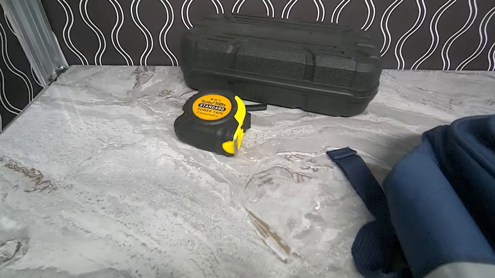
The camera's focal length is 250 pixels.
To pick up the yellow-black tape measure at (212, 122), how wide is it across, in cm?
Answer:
7.1
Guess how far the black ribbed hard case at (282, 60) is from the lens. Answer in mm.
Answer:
296
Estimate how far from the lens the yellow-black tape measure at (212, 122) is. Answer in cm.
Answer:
25.4
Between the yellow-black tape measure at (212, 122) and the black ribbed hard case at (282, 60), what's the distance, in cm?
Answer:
11.6
